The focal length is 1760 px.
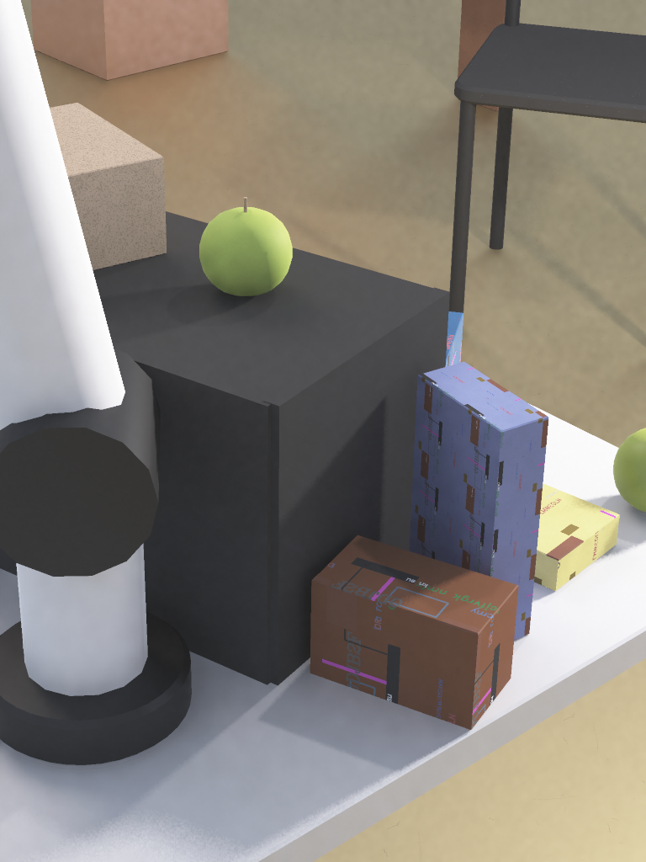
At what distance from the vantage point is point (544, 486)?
52.68 inches

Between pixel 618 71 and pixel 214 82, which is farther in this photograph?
pixel 214 82

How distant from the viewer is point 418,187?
3.867 meters

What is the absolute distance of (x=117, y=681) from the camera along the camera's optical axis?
109.9 centimetres

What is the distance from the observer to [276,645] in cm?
114.9

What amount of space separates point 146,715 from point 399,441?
0.864 feet

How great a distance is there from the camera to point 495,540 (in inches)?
45.54

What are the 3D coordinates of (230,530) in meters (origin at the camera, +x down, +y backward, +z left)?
(0.064, -1.124, 0.059)

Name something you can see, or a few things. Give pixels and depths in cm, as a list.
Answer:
- box (413, 630): 111.4 cm

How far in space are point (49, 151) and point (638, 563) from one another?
0.575m

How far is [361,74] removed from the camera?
4.551 m

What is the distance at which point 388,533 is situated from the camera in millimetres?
1237

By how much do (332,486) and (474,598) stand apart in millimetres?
118

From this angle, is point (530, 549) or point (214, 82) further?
point (214, 82)

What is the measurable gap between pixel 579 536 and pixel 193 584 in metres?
0.295

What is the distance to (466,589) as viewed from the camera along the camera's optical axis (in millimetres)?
1131

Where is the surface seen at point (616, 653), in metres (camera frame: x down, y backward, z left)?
(0.153, -1.213, -0.203)

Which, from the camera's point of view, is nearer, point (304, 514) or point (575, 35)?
point (304, 514)
